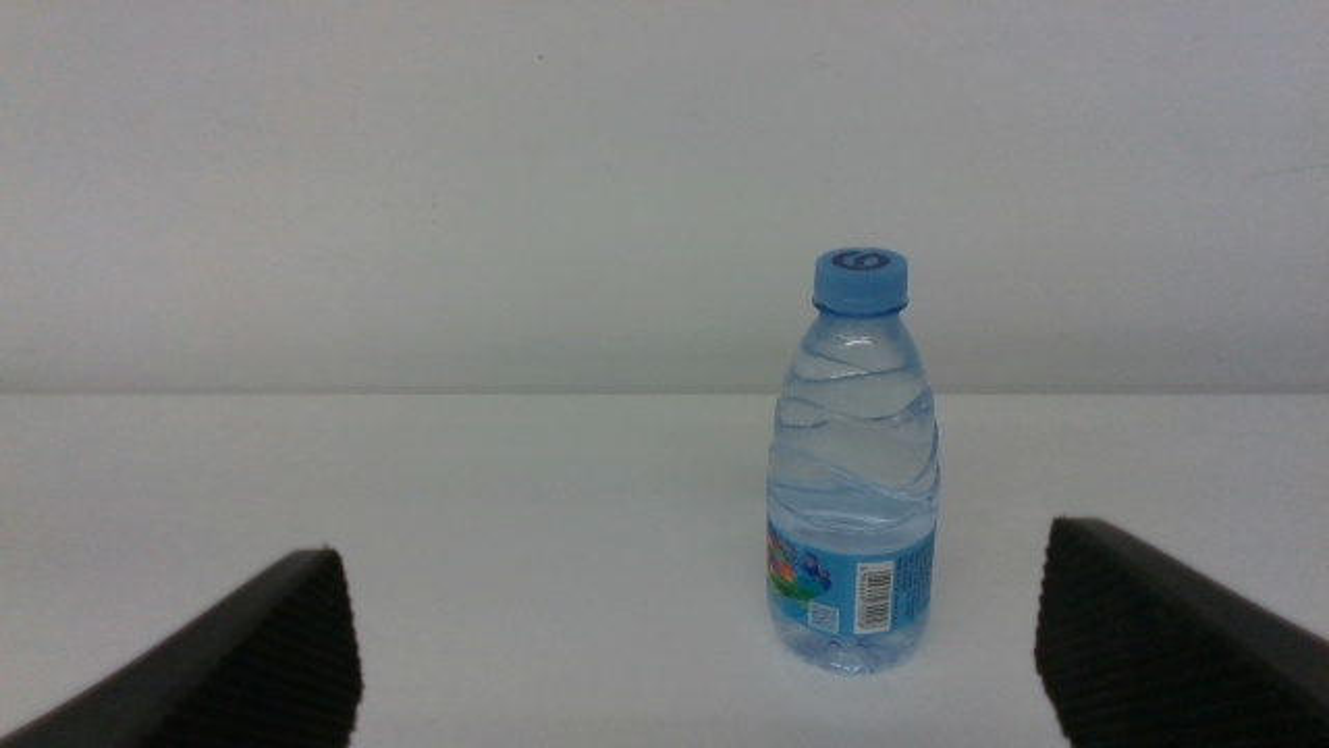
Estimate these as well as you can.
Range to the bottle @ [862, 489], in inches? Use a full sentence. In this image, the depth of the bottle @ [862, 489] is roughly 13.3 inches.
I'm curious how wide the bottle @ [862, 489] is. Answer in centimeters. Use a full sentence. A gripper closing on the bottle @ [862, 489] needs an opening of about 6.2 centimeters.
